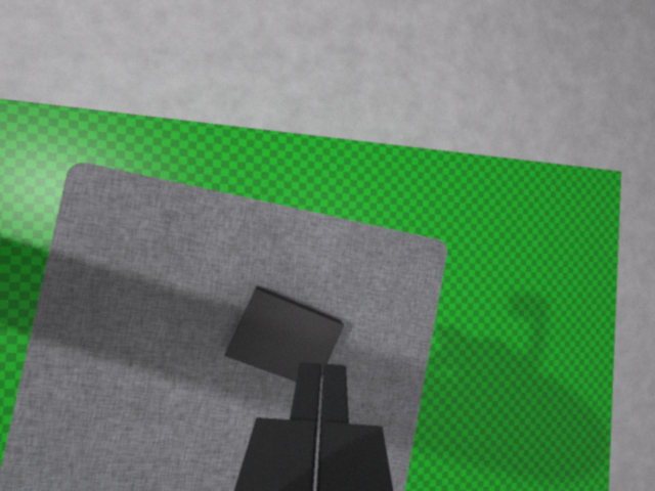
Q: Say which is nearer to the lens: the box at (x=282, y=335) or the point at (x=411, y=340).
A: the box at (x=282, y=335)
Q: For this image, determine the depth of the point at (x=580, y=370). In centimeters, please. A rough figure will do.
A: 42 centimeters
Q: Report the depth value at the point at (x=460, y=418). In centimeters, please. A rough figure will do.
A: 38 centimeters
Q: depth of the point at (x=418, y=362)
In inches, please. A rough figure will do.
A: 15 inches
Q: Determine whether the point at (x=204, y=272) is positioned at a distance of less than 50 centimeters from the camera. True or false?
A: true
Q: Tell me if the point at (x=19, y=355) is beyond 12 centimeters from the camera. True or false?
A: true
